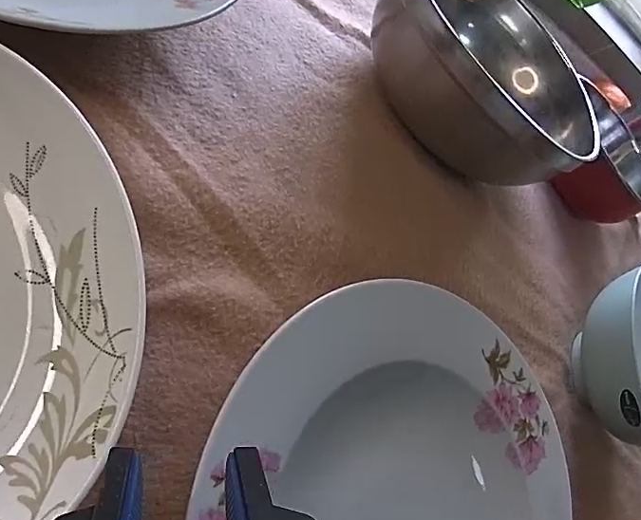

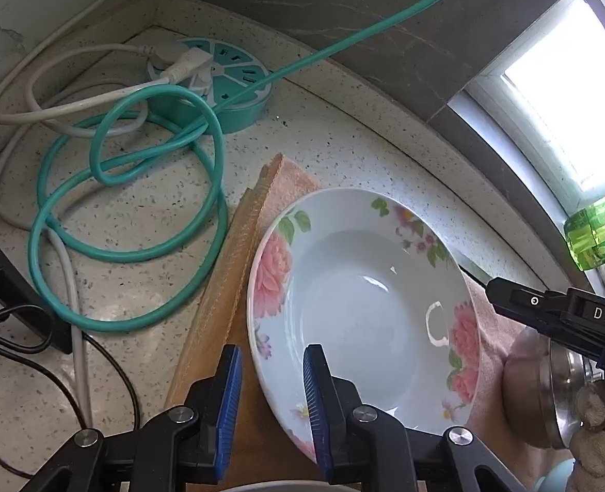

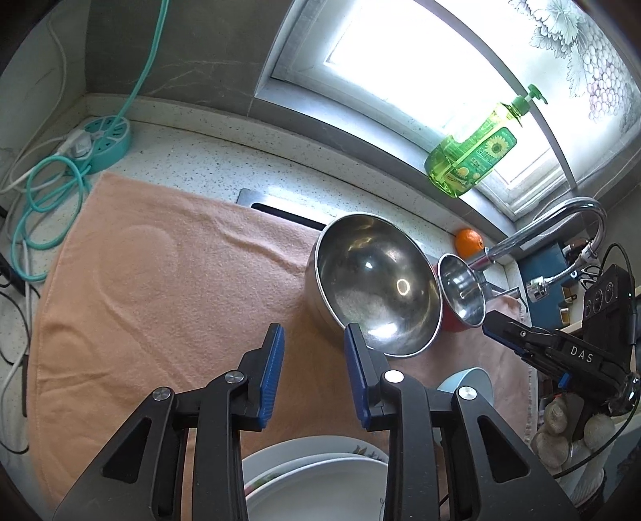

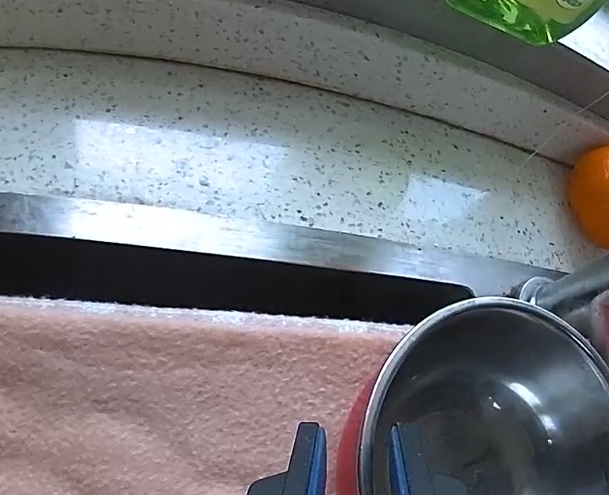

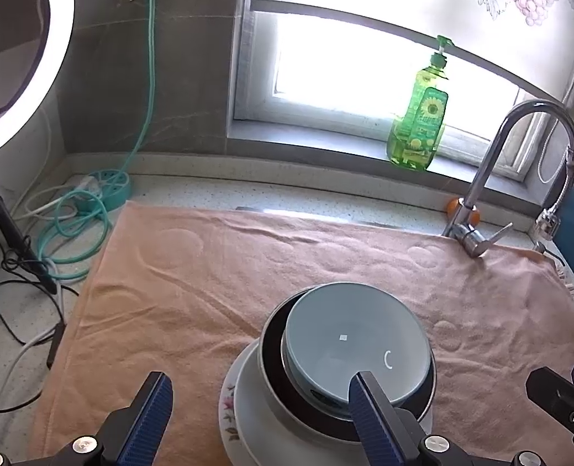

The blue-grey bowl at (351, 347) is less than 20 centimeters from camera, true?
No.

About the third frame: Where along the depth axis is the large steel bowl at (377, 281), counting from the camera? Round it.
About 26 centimeters.

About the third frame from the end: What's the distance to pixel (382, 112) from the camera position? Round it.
It's roughly 40 centimeters from the lens.

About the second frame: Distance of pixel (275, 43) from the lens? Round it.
It's about 29 centimeters away.

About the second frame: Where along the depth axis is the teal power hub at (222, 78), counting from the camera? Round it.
Roughly 24 centimeters.

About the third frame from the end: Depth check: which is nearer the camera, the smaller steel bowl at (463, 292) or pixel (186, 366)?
Pixel (186, 366).

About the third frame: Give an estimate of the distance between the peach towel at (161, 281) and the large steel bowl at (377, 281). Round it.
They're about 21 centimeters apart.

